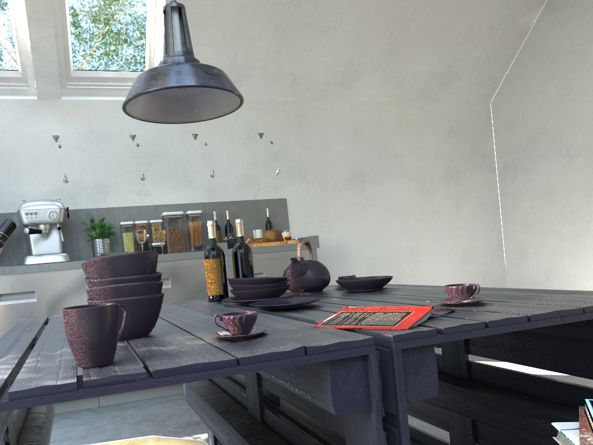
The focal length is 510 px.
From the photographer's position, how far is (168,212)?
4103 millimetres

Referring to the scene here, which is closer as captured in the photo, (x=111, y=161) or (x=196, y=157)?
(x=111, y=161)

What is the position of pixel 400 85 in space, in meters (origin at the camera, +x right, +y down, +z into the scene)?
(0.98, -1.29, 5.16)

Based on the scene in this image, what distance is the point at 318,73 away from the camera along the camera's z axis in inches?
186

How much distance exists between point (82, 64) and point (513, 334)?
146 inches

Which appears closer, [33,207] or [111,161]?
[33,207]

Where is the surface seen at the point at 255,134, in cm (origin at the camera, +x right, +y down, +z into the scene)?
(-36, -78, 464)

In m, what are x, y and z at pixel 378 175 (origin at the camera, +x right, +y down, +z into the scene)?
(0.78, -0.44, 5.11)

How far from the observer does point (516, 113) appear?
546 cm

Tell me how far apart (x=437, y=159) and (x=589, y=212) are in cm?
138

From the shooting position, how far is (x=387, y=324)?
111 centimetres

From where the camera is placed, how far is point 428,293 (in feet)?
5.97

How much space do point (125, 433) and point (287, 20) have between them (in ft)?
11.0

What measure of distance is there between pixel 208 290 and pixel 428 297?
91 centimetres

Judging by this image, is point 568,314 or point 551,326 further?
point 551,326

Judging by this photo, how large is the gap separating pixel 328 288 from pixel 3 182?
281 centimetres

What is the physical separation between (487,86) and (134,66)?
3.51m

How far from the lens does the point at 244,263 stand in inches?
85.8

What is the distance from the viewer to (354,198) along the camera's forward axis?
4.99 metres

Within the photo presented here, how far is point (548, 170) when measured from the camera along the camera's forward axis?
516 centimetres

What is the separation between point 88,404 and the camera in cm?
340

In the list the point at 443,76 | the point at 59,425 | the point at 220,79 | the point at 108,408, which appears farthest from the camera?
the point at 443,76

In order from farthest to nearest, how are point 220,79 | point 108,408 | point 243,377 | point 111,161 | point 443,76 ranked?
point 443,76 → point 111,161 → point 108,408 → point 243,377 → point 220,79
